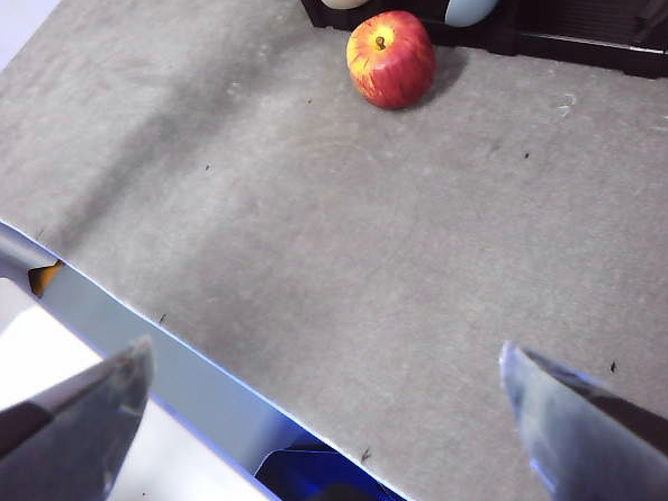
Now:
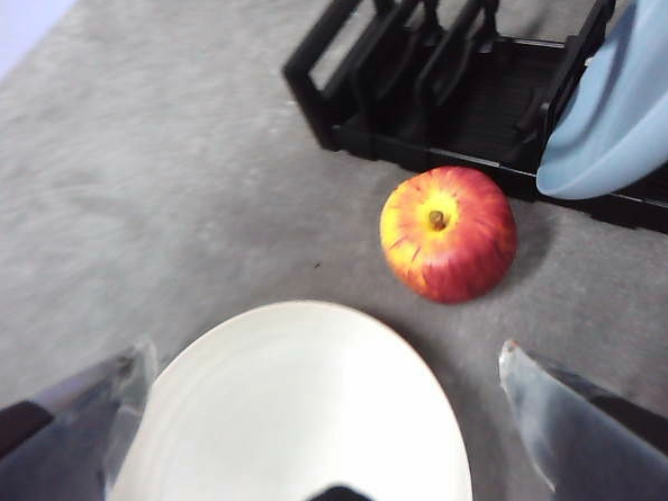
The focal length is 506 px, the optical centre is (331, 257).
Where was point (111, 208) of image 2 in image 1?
[161, 81]
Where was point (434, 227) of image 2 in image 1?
[379, 48]
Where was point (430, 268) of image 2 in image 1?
[374, 71]
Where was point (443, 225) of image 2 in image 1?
[384, 46]
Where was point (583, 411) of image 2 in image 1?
on the gripper
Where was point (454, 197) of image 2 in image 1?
[391, 27]
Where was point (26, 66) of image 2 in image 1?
out of view
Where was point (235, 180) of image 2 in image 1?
[252, 53]
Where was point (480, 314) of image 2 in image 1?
[413, 117]
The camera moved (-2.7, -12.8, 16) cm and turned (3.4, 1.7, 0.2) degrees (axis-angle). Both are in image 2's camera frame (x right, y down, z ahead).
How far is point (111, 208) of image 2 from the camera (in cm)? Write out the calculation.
In image 1: (161, 81)
Lens distortion: small
Corrected for the turn = (161, 81) rotated by (-3.4, -1.7, -0.2) degrees = (147, 113)
Shift in y = 113 - 208 = -95 px
Pixels from centre = 113 - 257 = -144 px
Depth = (focal length * move down - pixels from centre * move ahead) / shift = (506 * (-12.8) - (-144) * 16) / (-95) = (-6476.8 - (-2304)) / (-95) = -4172.8 / (-95) = 43.9 cm
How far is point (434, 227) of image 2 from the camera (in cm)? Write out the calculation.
In image 1: (379, 48)
Lens distortion: small
Corrected for the turn = (379, 48) rotated by (-3.4, -1.7, -0.2) degrees = (362, 83)
Shift in y = 83 - 227 = -144 px
Pixels from centre = 83 - 257 = -174 px
Depth = (focal length * move down - pixels from centre * move ahead) / shift = (506 * (-12.8) - (-174) * 16) / (-144) = (-6476.8 - (-2784)) / (-144) = -3692.8 / (-144) = 25.6 cm
